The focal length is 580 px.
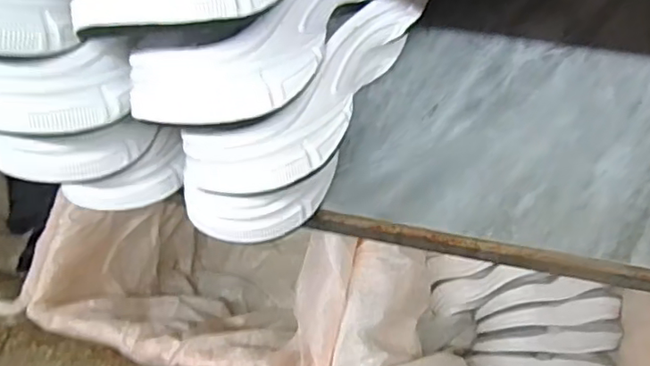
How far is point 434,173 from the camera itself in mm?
439

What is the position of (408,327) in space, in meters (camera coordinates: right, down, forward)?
(0.127, 0.211, 0.862)

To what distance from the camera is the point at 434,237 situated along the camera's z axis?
426 mm

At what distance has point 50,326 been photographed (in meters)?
0.948

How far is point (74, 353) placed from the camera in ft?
4.915

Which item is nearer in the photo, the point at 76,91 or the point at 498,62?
the point at 76,91

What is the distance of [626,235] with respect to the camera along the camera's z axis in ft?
1.270

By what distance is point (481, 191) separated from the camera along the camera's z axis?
0.425m

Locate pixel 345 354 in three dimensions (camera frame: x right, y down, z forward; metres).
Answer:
(0.033, 0.236, 0.824)

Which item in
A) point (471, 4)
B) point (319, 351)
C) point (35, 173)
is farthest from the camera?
point (319, 351)

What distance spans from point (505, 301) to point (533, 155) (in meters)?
0.722

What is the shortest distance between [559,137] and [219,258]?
1079 mm

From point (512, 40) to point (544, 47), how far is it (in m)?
0.028

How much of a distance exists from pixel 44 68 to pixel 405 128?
24.8cm

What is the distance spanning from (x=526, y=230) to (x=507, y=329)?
741 mm

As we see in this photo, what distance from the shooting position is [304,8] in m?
0.350

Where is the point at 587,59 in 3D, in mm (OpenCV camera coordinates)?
(220, -103, 456)

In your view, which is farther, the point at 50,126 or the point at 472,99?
the point at 472,99

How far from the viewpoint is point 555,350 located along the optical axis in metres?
1.040

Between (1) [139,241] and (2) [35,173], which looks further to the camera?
(1) [139,241]

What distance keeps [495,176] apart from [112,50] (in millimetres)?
271

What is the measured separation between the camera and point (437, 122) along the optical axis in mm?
457

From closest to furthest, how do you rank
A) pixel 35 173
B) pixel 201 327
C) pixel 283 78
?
pixel 283 78 < pixel 35 173 < pixel 201 327
